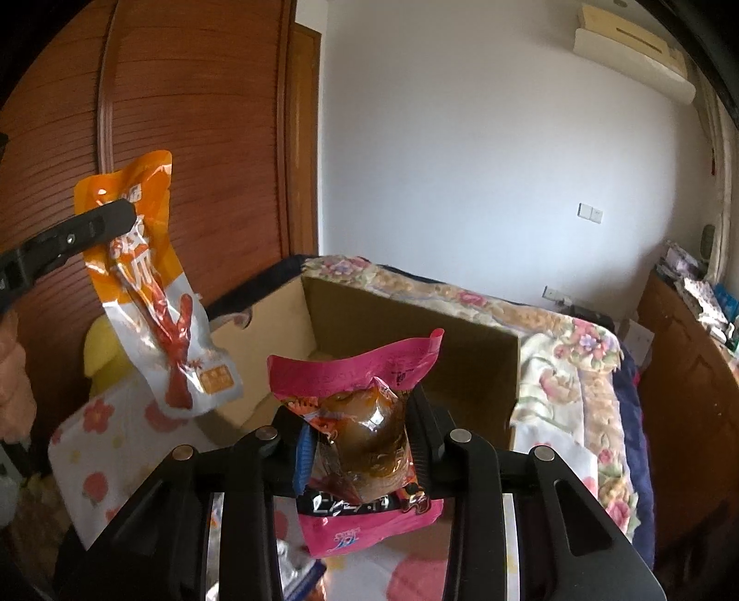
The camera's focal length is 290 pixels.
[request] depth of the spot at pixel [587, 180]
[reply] 117.9 cm
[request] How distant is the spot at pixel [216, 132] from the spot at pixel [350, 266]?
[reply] 80.4 cm
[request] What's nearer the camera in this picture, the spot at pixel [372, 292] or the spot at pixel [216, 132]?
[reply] The spot at pixel [372, 292]
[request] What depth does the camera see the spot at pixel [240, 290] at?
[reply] 98.3 cm
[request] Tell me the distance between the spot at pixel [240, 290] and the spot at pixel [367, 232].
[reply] 133.7 cm
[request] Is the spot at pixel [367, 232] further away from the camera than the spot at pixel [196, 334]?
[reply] Yes
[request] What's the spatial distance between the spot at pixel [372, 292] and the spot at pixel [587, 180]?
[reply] 173.5 cm
